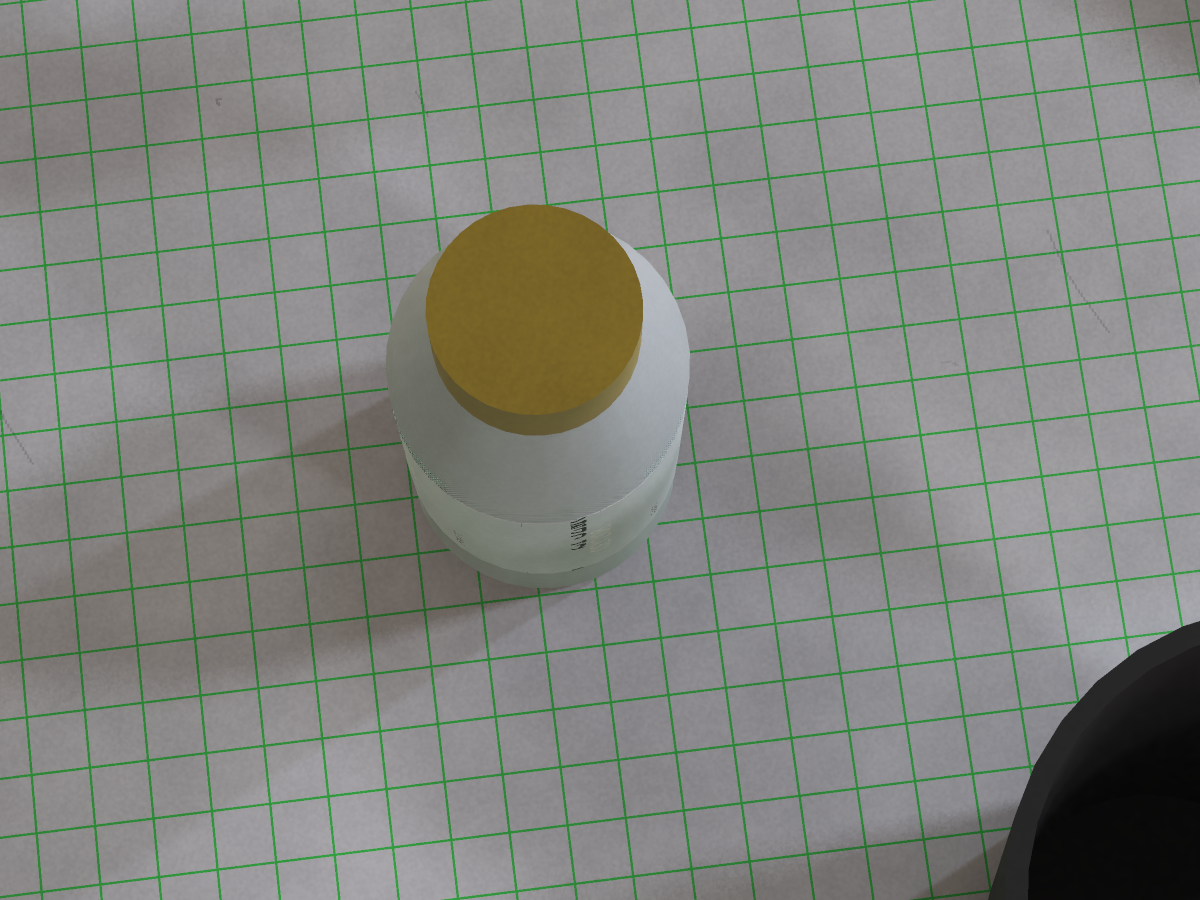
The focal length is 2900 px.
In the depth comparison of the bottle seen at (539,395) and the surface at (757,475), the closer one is the bottle seen at (539,395).
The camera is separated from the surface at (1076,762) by 41 centimetres.
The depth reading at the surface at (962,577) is 49 centimetres.
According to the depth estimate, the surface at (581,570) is 48 centimetres from the camera.
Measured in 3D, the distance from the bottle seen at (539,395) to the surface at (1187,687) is 10 centimetres.
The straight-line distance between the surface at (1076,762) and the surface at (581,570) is 10 centimetres.
